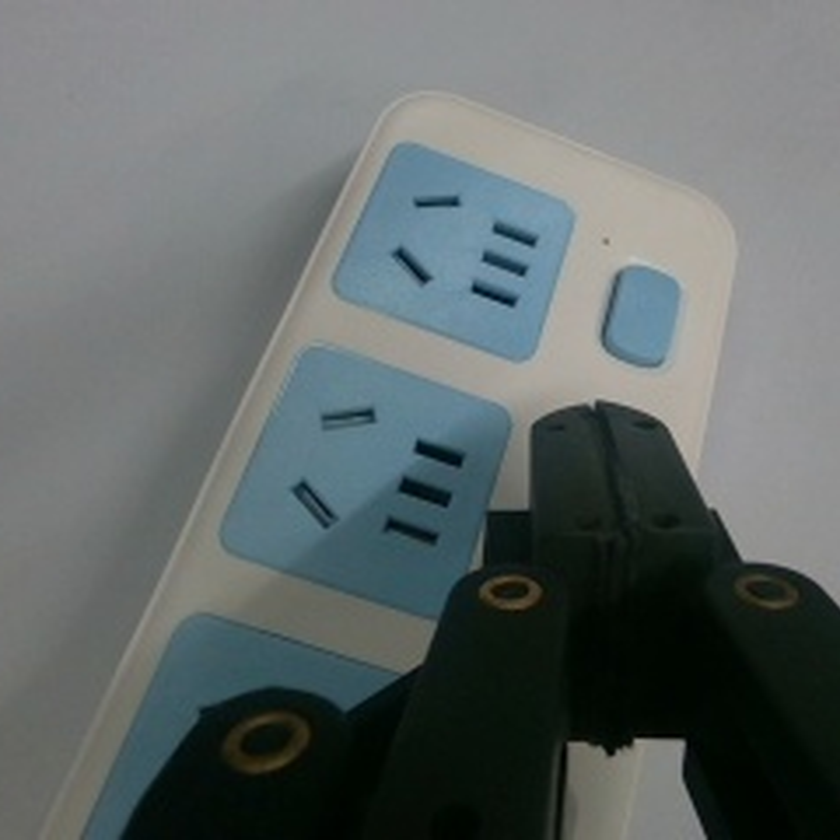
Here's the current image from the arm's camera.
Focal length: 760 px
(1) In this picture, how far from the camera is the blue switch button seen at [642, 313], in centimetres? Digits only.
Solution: 13.0
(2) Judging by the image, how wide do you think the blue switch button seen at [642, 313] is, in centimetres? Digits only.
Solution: 1.1
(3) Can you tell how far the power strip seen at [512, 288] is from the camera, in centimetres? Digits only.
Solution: 12.7
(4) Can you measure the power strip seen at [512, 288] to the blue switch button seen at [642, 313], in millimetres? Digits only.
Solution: 23
